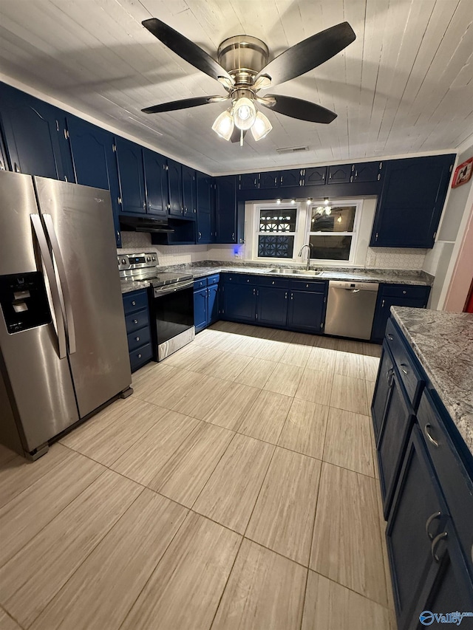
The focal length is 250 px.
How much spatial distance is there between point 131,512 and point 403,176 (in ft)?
14.3

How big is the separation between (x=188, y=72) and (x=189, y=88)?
0.71 feet

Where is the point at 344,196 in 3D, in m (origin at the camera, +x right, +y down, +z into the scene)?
(1.57, -1.73, 3.61)

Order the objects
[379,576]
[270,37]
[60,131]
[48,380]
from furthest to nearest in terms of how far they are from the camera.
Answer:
[60,131] > [48,380] > [270,37] > [379,576]

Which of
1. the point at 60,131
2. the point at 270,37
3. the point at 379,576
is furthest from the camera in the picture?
the point at 60,131

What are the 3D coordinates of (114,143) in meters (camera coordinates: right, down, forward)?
(-1.24, -1.75, 2.53)

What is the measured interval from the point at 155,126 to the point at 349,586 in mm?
3632

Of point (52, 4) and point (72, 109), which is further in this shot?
point (72, 109)

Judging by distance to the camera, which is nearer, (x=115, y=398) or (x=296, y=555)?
(x=296, y=555)

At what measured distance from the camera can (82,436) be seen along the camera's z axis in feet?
6.10

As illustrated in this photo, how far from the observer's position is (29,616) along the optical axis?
0.98m

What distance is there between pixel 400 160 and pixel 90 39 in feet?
11.3

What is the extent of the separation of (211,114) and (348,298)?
8.76 ft

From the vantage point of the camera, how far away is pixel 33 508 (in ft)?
4.49

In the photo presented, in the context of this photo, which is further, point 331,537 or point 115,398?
point 115,398

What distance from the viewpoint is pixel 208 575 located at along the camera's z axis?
111 cm

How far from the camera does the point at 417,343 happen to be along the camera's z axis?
46.7 inches

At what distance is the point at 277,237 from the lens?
4375 millimetres

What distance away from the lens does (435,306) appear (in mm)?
2854

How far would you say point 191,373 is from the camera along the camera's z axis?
2.73 meters

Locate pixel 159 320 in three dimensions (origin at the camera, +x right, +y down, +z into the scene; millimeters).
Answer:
(-887, 68, 2836)

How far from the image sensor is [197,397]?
7.61 feet

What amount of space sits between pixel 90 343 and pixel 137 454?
893 mm
